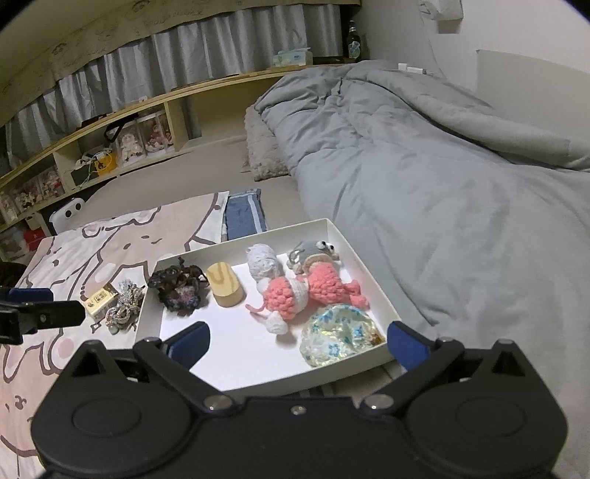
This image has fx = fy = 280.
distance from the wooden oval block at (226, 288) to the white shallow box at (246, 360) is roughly 119 millimetres
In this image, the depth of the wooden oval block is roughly 395 millimetres.
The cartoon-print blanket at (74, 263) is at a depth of 544 millimetres.
